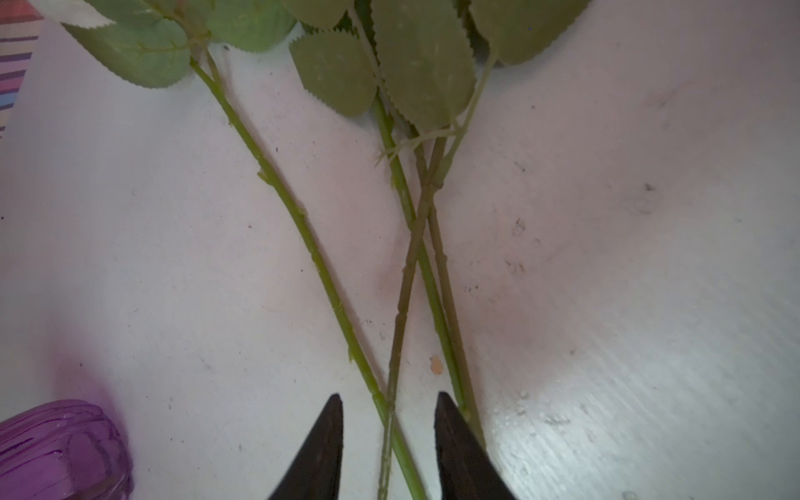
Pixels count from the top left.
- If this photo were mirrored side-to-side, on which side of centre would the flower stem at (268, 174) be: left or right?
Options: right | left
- right
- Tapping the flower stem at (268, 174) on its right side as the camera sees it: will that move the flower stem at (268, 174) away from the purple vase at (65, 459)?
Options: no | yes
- no
